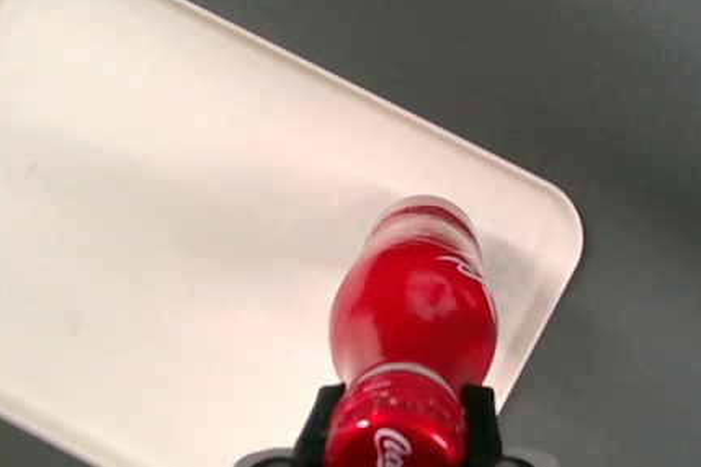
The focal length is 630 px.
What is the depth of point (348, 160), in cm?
34.6
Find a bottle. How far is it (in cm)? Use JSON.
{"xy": [414, 324], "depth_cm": 15.5}
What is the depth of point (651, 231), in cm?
34.5
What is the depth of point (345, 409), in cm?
11.6
